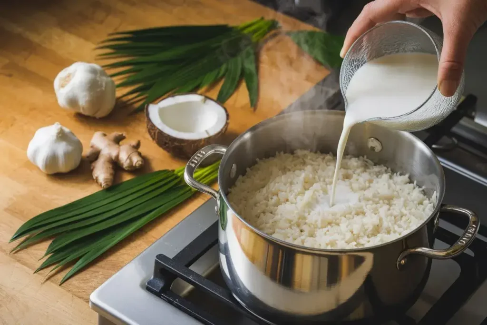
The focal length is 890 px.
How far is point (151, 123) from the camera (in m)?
1.18
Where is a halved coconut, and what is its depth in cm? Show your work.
Pixel: (185, 123)
Edges: (147, 126), (227, 120)
Span in pixels = √((227 − 147)² + (126 − 120)²) = 80 px
True span ≈ 10.9 cm
Depth = focal length × true span ÷ span in pixels = 890 × 10.9 ÷ 80 = 121.3 cm
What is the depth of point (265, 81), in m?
1.33
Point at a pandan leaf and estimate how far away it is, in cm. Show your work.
Pixel: (113, 216)
Edges: (36, 270), (219, 162)
Span in pixels = √((219 − 36)² + (270 − 162)²) = 212 px
True span ≈ 26.0 cm
Depth = focal length × true span ÷ span in pixels = 890 × 26.0 ÷ 212 = 109.2 cm
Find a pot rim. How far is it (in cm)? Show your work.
Pixel: (325, 250)
Edges: (219, 178), (442, 197)
Span in pixels = √((442 − 219)² + (197 − 178)²) = 224 px
True span ≈ 22.8 cm
Depth = focal length × true span ÷ span in pixels = 890 × 22.8 ÷ 224 = 90.6 cm
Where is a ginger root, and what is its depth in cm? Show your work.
Pixel: (112, 155)
Edges: (91, 166), (140, 143)
Span in pixels = √((140 − 91)² + (166 − 143)²) = 54 px
True span ≈ 7.0 cm
Depth = focal length × true span ÷ span in pixels = 890 × 7.0 ÷ 54 = 115.4 cm
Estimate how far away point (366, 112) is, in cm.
99.5
